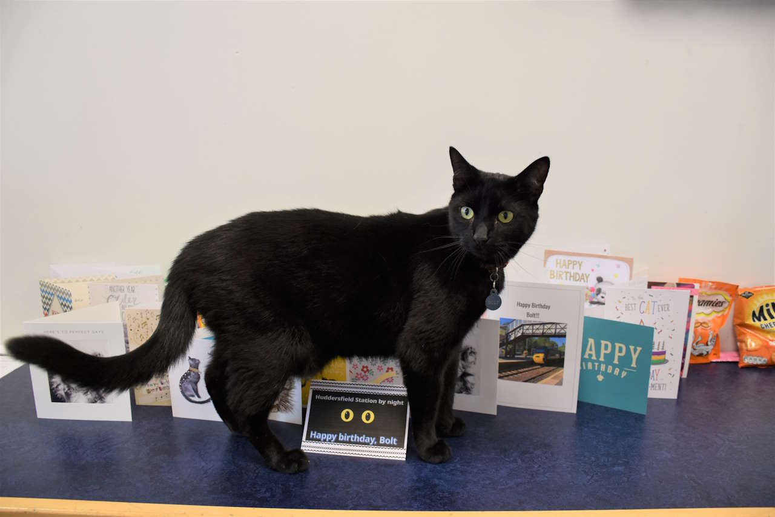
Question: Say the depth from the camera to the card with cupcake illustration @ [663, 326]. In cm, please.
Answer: The camera is 84.5 cm from the card with cupcake illustration @ [663, 326].

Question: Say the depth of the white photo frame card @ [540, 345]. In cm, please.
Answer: The camera is 81.0 cm from the white photo frame card @ [540, 345].

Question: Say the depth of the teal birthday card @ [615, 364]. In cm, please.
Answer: The camera is 80.3 cm from the teal birthday card @ [615, 364].

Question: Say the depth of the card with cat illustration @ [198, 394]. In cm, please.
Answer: The camera is 77.4 cm from the card with cat illustration @ [198, 394].

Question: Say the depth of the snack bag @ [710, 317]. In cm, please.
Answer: The camera is 94.6 cm from the snack bag @ [710, 317].

